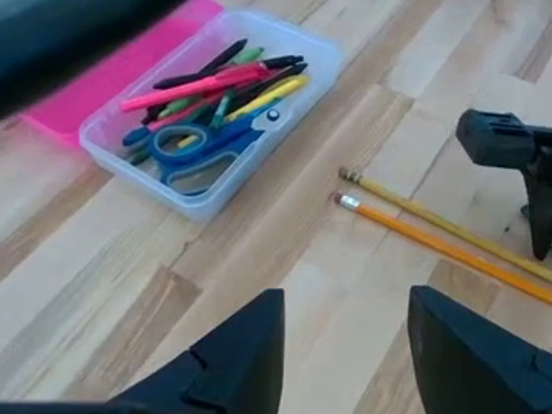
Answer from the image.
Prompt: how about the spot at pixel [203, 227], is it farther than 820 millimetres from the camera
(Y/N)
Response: N

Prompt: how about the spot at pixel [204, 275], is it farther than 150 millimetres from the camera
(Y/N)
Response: Y

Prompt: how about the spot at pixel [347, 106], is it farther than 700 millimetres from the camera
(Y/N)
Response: N

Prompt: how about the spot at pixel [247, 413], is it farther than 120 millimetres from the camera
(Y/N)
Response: N

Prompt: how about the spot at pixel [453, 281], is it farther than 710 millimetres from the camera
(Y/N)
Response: N

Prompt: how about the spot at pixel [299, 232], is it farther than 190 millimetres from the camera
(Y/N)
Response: Y

